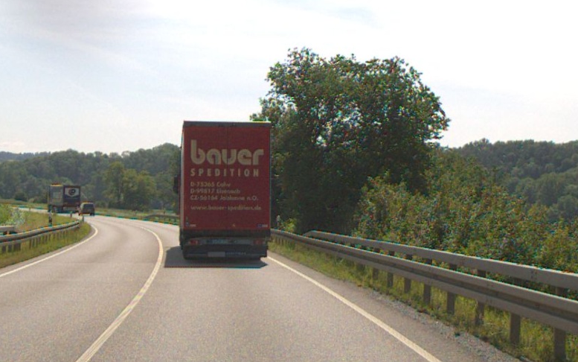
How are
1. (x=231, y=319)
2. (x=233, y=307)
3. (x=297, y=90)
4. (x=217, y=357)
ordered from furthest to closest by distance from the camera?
(x=297, y=90), (x=233, y=307), (x=231, y=319), (x=217, y=357)

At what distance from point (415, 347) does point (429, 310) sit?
5310 mm

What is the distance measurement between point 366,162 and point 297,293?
3688 centimetres

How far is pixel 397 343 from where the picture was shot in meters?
13.5

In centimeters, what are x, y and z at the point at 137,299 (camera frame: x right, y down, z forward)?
(-250, 186, 1985)

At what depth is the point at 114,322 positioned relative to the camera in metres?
15.6

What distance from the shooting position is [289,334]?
46.9ft

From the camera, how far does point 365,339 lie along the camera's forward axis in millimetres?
13940

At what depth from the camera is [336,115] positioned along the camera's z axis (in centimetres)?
6111

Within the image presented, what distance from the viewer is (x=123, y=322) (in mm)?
15696

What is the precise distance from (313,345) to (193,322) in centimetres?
292

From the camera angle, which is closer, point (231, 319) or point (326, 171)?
point (231, 319)

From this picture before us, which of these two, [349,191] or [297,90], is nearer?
[349,191]

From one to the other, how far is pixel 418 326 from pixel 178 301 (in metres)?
5.10

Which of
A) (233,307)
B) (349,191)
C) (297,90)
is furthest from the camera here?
(297,90)

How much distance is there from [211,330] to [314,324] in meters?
1.55

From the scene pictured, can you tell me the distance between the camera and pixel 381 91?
60.1m

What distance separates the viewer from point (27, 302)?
743 inches

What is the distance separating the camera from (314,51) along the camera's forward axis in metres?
61.0

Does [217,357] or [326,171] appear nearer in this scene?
[217,357]

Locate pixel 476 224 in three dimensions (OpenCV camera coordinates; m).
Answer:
(5.45, 1.21, 34.92)

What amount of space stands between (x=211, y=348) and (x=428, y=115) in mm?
44978

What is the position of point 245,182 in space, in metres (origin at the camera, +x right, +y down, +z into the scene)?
(-1.25, 0.04, 34.03)
